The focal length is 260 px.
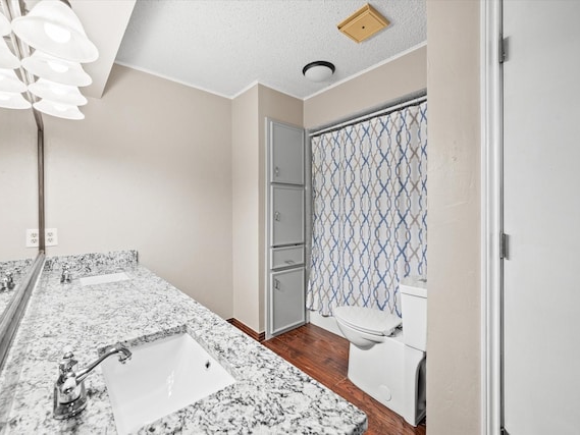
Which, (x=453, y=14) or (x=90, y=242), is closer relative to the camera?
(x=453, y=14)

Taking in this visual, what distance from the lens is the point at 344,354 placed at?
2241 mm

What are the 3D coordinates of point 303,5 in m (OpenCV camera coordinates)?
(0.07, -1.23, 1.54)

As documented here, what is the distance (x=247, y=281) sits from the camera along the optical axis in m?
2.57

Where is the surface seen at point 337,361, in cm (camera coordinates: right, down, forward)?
(38, 115, 214)

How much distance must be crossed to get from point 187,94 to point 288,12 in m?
1.25

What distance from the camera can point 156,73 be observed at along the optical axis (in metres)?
2.22

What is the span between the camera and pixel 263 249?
249 cm

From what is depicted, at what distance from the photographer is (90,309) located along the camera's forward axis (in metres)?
1.06

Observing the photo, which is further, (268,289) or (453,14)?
(268,289)

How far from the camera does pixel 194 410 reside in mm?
536

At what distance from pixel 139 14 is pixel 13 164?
1171 mm

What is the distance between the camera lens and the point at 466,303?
3.48 ft

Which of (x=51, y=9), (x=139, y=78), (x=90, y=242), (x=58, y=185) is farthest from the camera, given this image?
(x=139, y=78)

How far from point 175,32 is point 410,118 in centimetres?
177

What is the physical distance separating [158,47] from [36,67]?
123 cm

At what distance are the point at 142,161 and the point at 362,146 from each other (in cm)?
187

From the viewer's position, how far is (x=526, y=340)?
2.95 feet

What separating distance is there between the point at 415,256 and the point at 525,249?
45.3 inches

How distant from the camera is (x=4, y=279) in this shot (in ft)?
2.68

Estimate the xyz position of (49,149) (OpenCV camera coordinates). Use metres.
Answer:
(-1.29, -0.36, 1.36)

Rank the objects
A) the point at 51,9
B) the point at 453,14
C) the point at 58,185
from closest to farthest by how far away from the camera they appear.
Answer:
the point at 51,9, the point at 453,14, the point at 58,185
